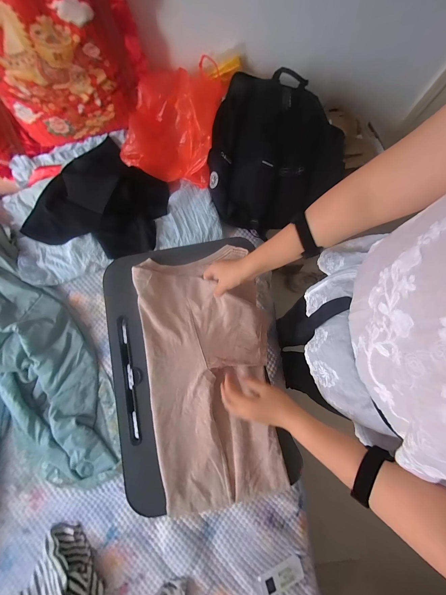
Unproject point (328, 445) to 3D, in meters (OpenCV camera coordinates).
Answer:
(0.168, 0.235, 0.370)

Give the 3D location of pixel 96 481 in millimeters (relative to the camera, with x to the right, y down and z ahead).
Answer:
(-399, 577, 732)

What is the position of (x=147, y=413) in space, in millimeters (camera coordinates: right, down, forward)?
(-180, 278, 557)

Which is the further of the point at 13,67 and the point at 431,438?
the point at 13,67

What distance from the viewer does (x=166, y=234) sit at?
81.5cm

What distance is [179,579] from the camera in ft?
2.283

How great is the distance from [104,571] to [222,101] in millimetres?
1470

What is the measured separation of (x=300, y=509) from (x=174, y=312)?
2.595 feet

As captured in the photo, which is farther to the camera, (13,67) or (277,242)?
(13,67)

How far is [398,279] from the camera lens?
8.66 inches

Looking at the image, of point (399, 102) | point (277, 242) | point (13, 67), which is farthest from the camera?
point (399, 102)

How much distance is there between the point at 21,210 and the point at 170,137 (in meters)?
0.600

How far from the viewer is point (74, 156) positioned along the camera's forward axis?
81.5 centimetres

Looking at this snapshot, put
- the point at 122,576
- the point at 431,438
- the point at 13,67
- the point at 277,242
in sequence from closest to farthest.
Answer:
the point at 431,438 < the point at 277,242 < the point at 13,67 < the point at 122,576

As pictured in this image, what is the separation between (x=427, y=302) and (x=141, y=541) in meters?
1.004

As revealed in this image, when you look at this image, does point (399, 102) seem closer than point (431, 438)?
No

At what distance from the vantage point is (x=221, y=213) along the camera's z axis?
0.846 metres

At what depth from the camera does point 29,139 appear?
812mm

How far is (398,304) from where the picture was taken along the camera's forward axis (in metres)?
0.219

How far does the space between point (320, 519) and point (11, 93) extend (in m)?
2.404

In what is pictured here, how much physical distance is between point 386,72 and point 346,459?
1.477 m

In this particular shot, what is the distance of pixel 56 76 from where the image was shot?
65.4 cm

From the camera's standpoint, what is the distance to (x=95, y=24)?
1.954 ft
